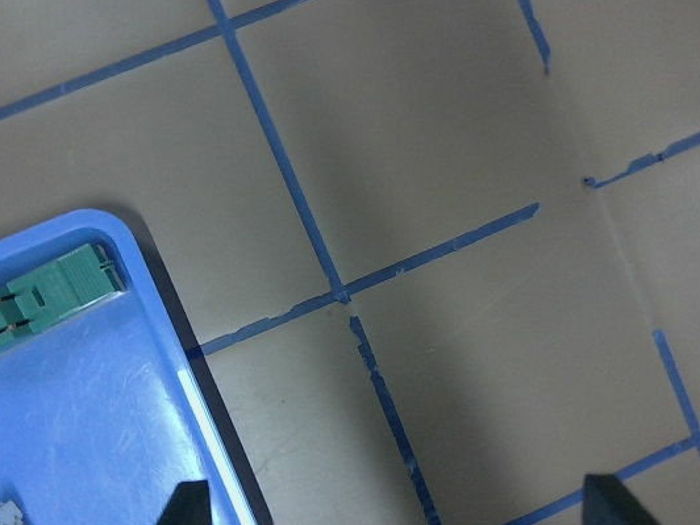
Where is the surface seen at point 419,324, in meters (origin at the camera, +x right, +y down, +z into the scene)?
(0.058, 0.052, 0.511)

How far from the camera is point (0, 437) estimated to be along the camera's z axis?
475mm

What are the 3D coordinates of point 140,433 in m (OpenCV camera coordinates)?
(-0.168, 0.137, 0.484)

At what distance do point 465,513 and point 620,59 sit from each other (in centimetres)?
41.2

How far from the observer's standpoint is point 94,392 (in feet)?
1.582

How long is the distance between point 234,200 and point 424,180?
6.24 inches

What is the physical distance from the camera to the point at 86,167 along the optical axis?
48.8 centimetres

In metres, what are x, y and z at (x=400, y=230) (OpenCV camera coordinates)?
(0.042, -0.026, 0.512)

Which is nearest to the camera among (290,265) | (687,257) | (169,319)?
(169,319)

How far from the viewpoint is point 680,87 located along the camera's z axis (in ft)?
1.771

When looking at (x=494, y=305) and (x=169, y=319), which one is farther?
(x=494, y=305)

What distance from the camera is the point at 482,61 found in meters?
0.523

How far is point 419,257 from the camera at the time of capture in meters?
0.513

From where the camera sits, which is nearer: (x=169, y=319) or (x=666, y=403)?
(x=169, y=319)

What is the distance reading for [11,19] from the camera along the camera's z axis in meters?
0.486

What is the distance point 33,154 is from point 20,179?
0.022 meters

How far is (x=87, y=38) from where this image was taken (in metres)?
0.491

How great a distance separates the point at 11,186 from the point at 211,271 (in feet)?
0.560

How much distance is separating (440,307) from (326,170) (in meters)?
0.149

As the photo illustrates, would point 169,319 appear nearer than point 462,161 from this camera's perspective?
Yes

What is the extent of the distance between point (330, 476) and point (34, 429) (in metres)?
0.239

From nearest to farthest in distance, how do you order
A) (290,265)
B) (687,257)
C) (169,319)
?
(169,319), (290,265), (687,257)

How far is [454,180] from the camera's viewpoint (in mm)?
517
